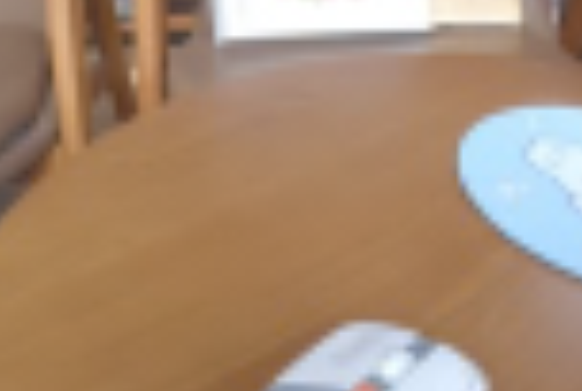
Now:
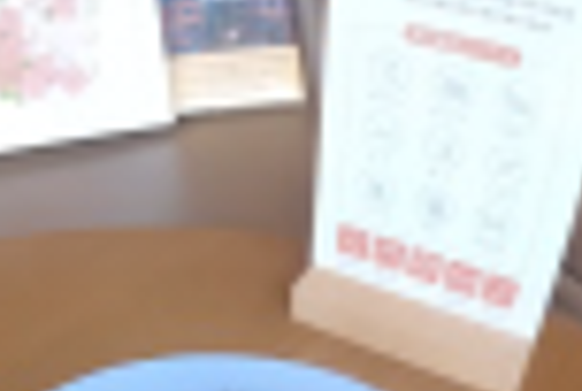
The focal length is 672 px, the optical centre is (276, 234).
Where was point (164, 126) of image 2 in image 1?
[425, 30]
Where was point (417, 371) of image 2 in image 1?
out of view
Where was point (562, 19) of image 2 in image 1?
out of view
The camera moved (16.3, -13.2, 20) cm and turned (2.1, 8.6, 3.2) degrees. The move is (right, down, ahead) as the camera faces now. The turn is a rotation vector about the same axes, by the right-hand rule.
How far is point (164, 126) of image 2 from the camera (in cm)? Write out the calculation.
Same point in image 1: (425, 30)
Lens distortion: too large to triangulate
Depth ≈ 66.6 cm
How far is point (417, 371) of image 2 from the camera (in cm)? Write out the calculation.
Same point in image 1: out of view, so can't triangulate
Depth ≈ 26.8 cm
